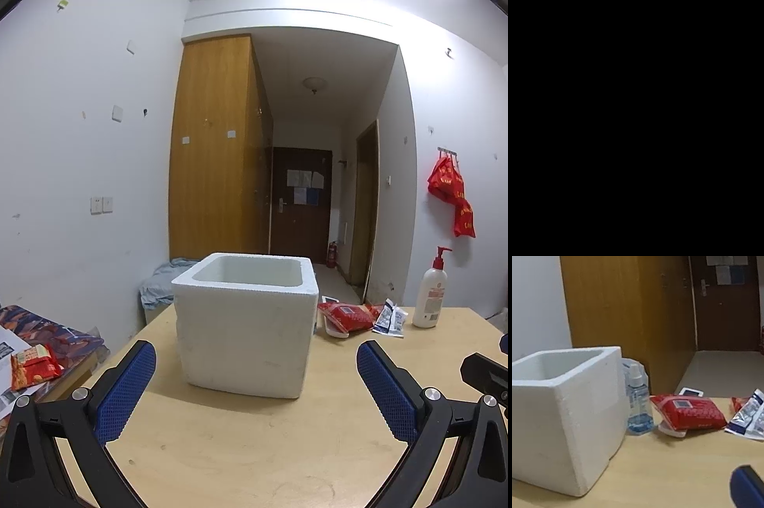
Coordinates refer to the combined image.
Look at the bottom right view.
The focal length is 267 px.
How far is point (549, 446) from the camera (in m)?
0.313
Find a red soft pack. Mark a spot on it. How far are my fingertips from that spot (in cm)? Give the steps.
Where the fingertips would meet: at (621, 463), depth ≈ 12.9 cm
Red soft pack: at (687, 413), depth ≈ 42.2 cm
Forward = object depth - fingertip depth = 42.2 - 12.9 = 29.3 cm
Right of the fingertips ≈ 11.0 cm
Down from the fingertips ≈ 0.1 cm
Straight-line distance = √(forward² + right² + down²) = √(29.3² + 11.0² + 0.1²) = 31.3 cm
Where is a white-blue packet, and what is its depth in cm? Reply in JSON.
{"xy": [758, 419], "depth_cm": 42.3}
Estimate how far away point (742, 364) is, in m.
3.233
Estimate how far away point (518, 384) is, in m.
0.298
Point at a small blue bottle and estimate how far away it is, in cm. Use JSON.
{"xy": [638, 398], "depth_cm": 46.0}
